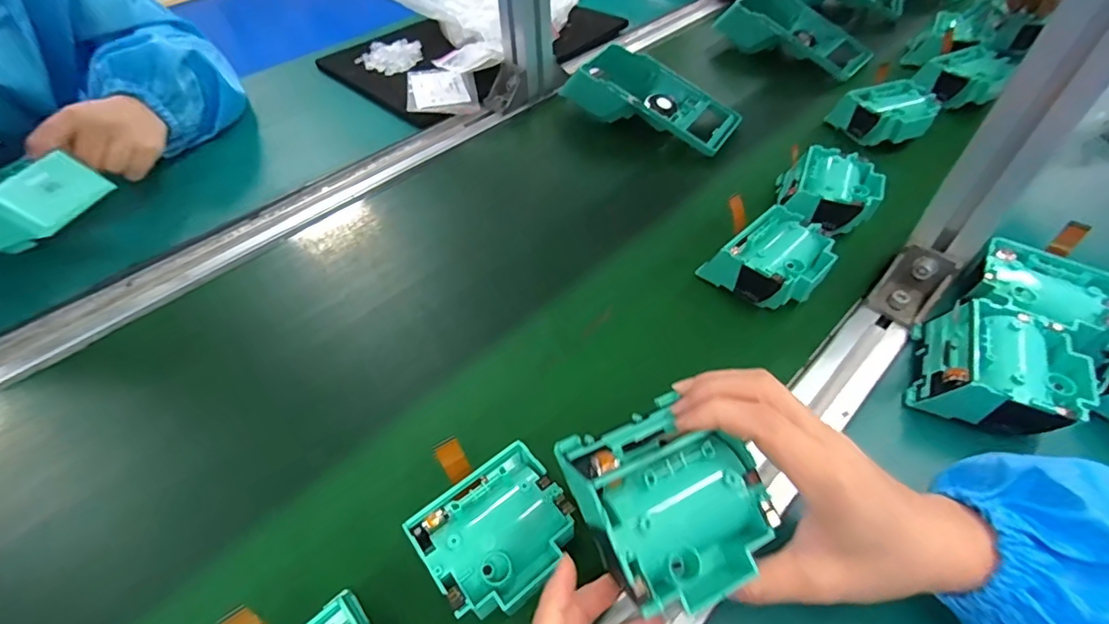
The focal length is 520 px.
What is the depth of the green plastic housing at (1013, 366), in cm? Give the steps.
Edge pixels: (917, 344), (1100, 395)
Real size ≈ 11.8 cm
Apparent size = √((1100 − 917)² + (395 − 344)²) = 190 px
Distance from the camera = focal length × real size ÷ apparent size = 520 × 11.8 ÷ 190 = 32.3 cm
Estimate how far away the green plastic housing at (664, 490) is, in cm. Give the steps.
Edge pixels: (634, 414), (718, 602)
Real size ≈ 9.2 cm
Apparent size = √((718 − 634)² + (602 − 414)²) = 206 px
Distance from the camera = focal length × real size ÷ apparent size = 520 × 9.2 ÷ 206 = 23.2 cm
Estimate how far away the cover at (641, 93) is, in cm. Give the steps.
Edge pixels: (582, 64), (718, 150)
Real size ≈ 17.5 cm
Apparent size = √((718 − 582)² + (150 − 64)²) = 161 px
Distance from the camera = focal length × real size ÷ apparent size = 520 × 17.5 ÷ 161 = 56.5 cm
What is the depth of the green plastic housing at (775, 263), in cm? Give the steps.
Edge pixels: (695, 273), (838, 257)
Real size ≈ 11.0 cm
Apparent size = √((838 − 695)² + (273 − 257)²) = 144 px
Distance from the camera = focal length × real size ÷ apparent size = 520 × 11.0 ÷ 144 = 39.7 cm
